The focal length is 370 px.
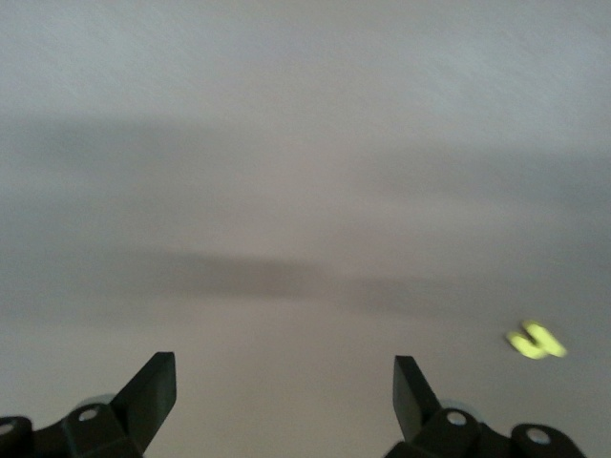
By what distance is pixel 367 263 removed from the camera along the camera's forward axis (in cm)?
26.0

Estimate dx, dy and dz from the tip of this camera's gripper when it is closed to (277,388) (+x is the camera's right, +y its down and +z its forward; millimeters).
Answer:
(-15, 63, 132)

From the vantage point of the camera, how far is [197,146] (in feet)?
0.775

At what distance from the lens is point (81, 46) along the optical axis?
0.218 m

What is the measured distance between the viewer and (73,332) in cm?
28.3

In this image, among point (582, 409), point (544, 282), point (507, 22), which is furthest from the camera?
point (582, 409)

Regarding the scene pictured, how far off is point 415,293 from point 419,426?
0.526ft

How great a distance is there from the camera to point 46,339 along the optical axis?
0.285 m

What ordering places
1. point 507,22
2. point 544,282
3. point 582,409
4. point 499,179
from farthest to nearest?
1. point 582,409
2. point 544,282
3. point 499,179
4. point 507,22

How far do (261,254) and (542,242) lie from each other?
0.195 meters

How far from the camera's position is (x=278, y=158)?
23.8cm

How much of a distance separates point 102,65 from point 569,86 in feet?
0.926

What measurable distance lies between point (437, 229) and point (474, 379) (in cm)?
13.1

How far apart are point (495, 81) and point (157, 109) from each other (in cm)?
20.7

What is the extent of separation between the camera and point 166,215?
25.1 cm

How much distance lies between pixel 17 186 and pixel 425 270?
0.933ft

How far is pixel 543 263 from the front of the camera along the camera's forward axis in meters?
0.258

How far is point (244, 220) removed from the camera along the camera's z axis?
0.252 meters

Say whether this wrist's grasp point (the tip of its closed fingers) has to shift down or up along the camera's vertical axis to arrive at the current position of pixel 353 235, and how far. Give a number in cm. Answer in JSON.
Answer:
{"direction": "up", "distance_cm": 6.1}

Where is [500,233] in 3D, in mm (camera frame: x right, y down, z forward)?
(131, 0, 252)

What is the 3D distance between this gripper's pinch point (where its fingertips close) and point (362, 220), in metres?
0.121

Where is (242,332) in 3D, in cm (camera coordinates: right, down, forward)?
(-5.0, 7.5, 28.0)

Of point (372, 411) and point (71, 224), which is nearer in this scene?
point (71, 224)

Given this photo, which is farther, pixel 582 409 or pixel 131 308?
pixel 582 409

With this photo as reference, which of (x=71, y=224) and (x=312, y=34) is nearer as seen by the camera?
(x=312, y=34)

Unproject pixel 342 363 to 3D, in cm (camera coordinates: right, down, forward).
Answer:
(2.6, 10.1, 28.8)

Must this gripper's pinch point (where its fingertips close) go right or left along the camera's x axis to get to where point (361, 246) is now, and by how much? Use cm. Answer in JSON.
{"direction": "right", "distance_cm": 4.7}
